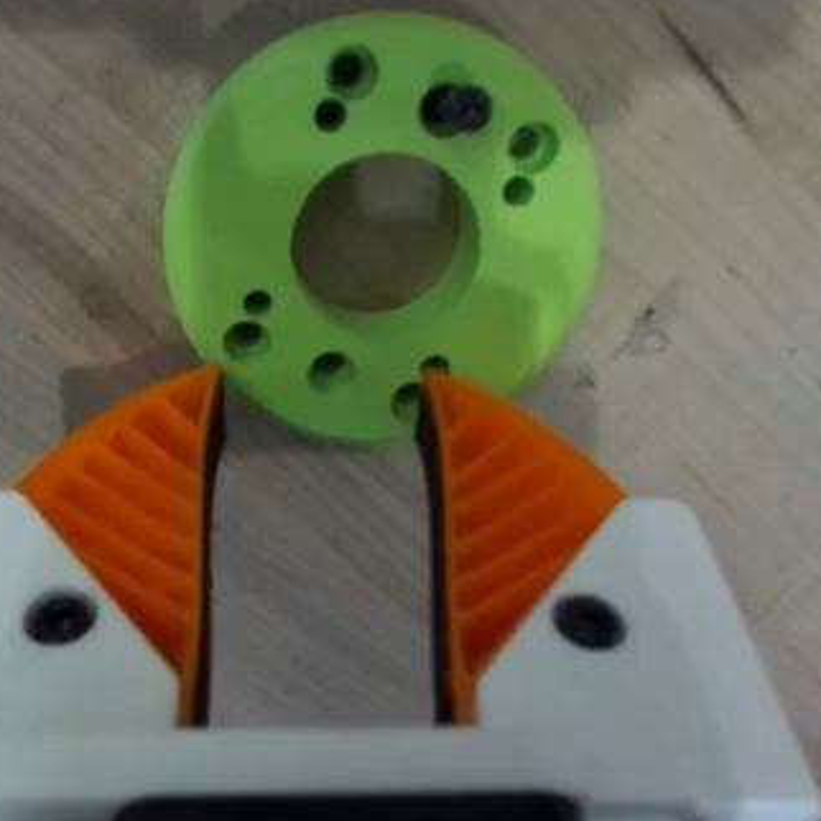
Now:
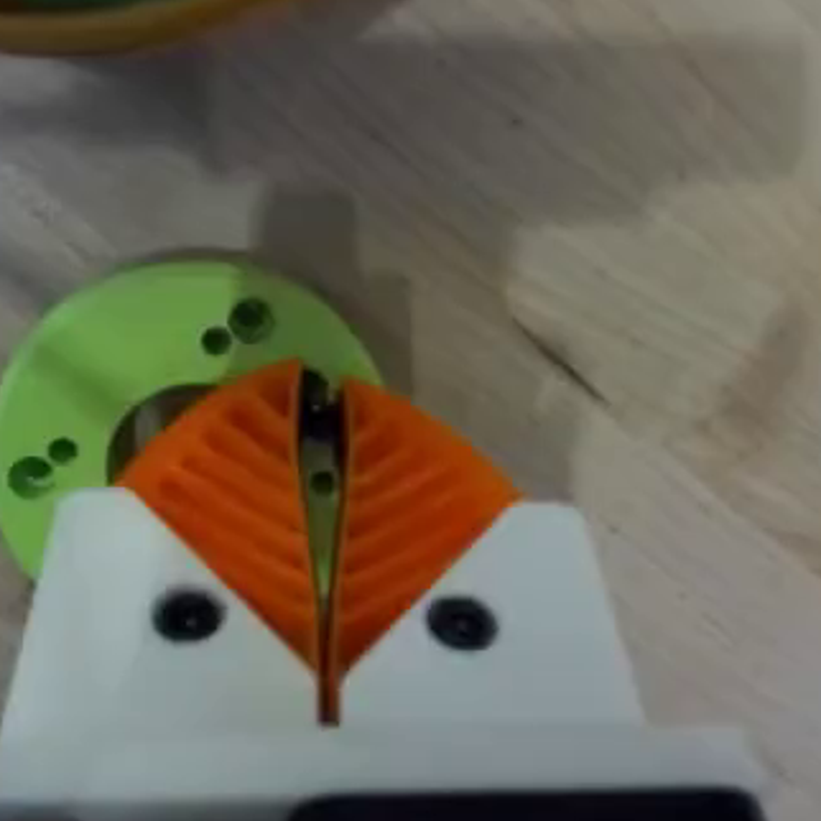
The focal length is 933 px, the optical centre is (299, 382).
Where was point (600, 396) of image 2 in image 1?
[742, 113]
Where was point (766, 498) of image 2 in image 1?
out of view
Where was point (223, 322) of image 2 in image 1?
moved
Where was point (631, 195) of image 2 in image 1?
out of view
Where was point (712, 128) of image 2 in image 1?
out of view
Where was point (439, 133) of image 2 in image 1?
out of view
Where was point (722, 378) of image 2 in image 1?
out of view
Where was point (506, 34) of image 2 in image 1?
out of view
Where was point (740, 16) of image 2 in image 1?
out of view
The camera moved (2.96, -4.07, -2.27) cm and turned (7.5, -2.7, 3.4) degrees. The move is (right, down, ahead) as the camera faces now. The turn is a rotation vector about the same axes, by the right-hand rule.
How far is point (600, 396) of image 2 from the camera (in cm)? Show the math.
Match in image 1: (742, 113)
Lens distortion: small
With the camera's turn undone = (742, 113) rotated by (-7.5, 2.7, -3.4) degrees = (769, 210)
Disparity in y = 210 − 396 = -186 px
Pixels from centre = 210 − 382 = -172 px
Depth = (focal length × move down − pixels from centre × move ahead) ÷ disparity = (933 × (-4.07) − (-172) × (-2.27)) ÷ (-186) = (-3797.31 − 390.44) ÷ (-186) = -4187.75 ÷ (-186) = 22.5 cm
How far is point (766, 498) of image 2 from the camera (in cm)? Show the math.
Match in image 1: out of view, so can't triangulate
Depth by eye ≈ 23.3 cm
